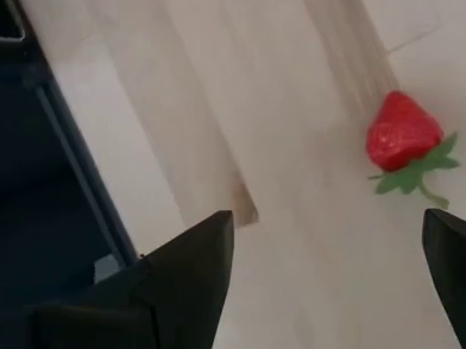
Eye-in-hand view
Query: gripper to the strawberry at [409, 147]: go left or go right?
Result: right
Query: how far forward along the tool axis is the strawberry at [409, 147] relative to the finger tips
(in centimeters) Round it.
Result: 5 centimeters
